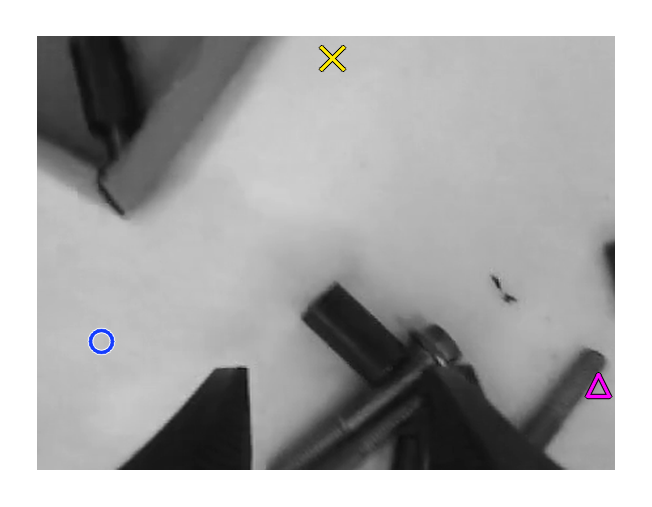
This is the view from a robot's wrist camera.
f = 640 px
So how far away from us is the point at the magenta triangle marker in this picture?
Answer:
23.5 centimetres
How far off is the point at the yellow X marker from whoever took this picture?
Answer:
24.9 centimetres
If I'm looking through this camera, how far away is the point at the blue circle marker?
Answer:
21.8 centimetres
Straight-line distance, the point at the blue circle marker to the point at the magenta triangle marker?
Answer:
17.5 centimetres
